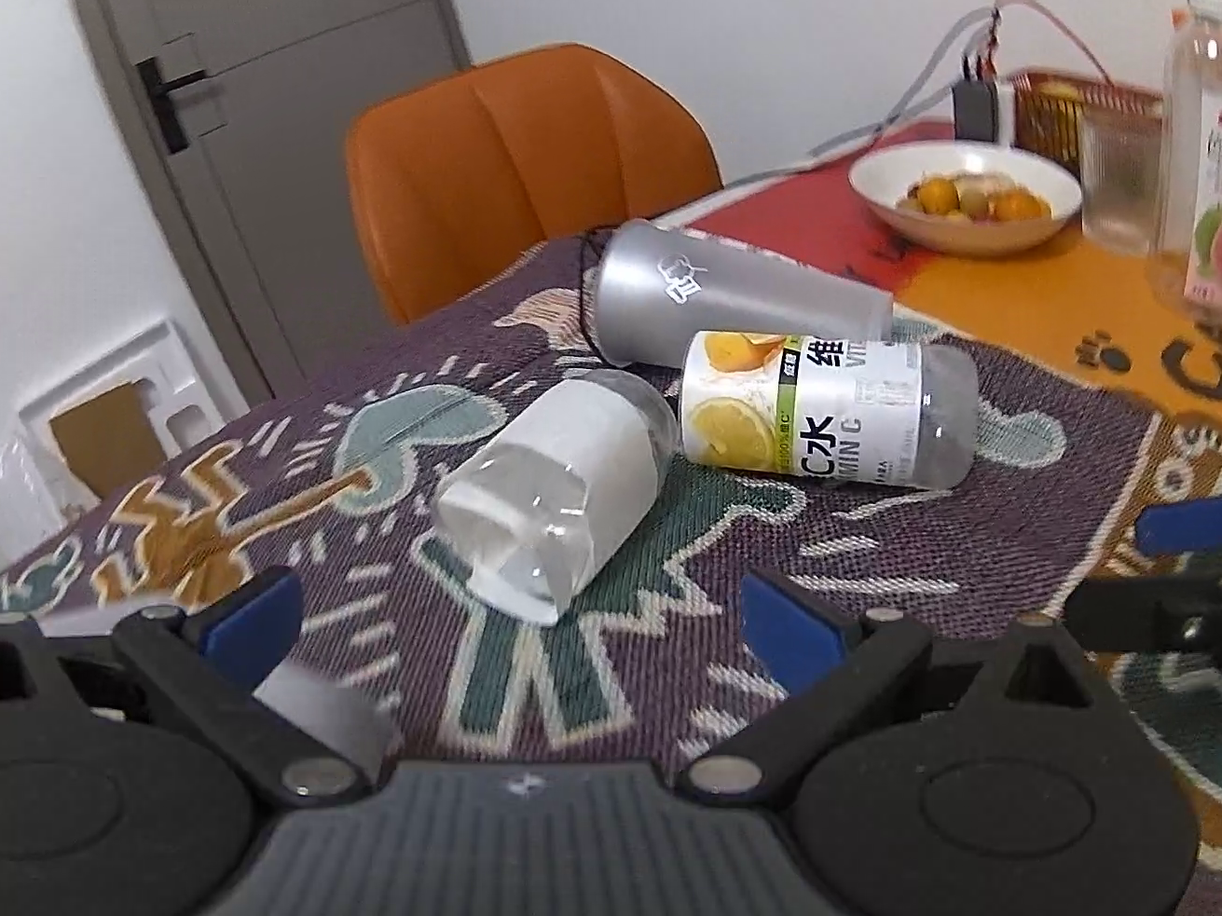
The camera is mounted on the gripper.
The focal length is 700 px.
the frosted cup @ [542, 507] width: 6.7 centimetres
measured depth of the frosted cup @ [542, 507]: 24.8 centimetres
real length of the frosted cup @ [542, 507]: 11.5 centimetres
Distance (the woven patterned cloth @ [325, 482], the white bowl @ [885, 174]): 50.4 centimetres
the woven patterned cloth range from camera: 39.6 centimetres
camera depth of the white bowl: 51.2 centimetres
